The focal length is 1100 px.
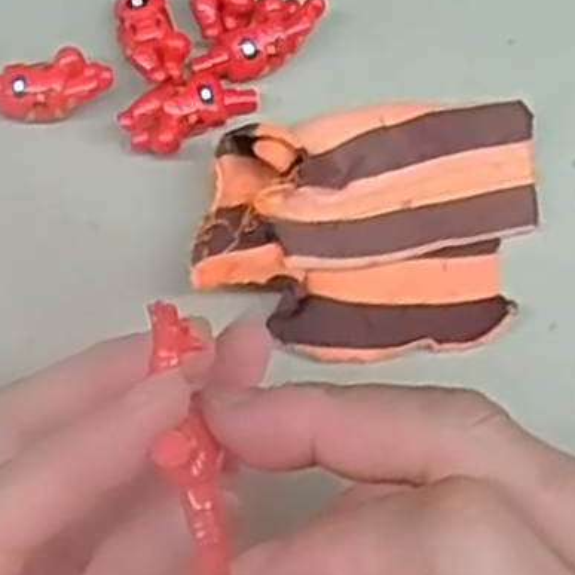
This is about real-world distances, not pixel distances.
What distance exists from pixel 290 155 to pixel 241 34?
44mm

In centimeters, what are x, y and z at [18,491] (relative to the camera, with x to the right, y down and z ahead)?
(-4.8, 3.6, 19.6)

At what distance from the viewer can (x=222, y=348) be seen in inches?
9.33

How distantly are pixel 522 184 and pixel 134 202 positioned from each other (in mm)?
114

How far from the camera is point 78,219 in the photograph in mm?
314

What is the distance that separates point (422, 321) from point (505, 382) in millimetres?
29

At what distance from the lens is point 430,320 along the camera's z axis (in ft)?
1.041

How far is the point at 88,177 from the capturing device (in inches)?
12.50

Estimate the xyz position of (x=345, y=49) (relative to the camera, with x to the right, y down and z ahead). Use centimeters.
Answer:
(1.8, -7.4, 34.1)

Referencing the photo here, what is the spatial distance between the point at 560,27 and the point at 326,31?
73mm

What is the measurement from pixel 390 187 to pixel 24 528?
0.165 metres

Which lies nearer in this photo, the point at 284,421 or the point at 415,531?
the point at 415,531

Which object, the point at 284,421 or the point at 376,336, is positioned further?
the point at 376,336

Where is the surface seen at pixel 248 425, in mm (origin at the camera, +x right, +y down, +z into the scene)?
(-7, 25, 202)

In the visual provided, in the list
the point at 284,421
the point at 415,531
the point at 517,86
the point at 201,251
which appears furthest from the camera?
the point at 517,86

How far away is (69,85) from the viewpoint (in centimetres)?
31.2

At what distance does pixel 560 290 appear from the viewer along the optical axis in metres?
0.328

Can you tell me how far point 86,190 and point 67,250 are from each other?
0.019 meters

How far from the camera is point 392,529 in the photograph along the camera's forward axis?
17.3cm

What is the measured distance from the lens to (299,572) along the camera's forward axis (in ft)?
0.600

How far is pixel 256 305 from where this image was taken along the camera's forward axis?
30.7 cm

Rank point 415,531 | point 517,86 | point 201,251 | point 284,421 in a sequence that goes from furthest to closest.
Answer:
point 517,86 → point 201,251 → point 284,421 → point 415,531
